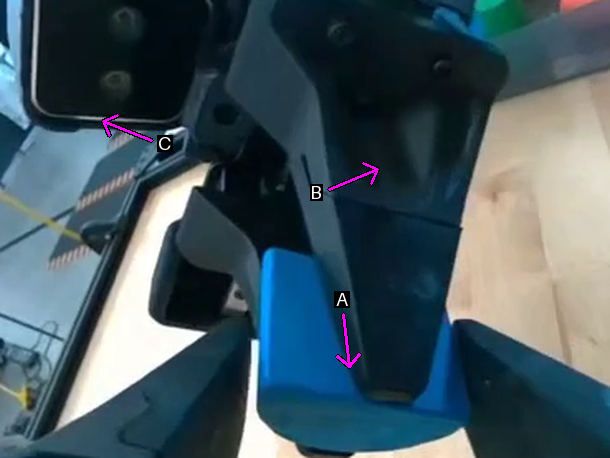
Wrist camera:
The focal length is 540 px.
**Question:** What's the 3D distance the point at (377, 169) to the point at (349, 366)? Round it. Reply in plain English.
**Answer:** The distance from the point at (377, 169) to the point at (349, 366) is 4 cm.

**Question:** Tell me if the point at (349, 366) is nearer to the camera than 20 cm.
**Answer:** yes

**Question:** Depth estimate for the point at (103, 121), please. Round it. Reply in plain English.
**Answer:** In this image, the depth of the point at (103, 121) is roughly 16 cm.

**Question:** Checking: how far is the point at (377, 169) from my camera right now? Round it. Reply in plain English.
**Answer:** Seen from the camera, the point at (377, 169) lies at a depth of 11 cm.

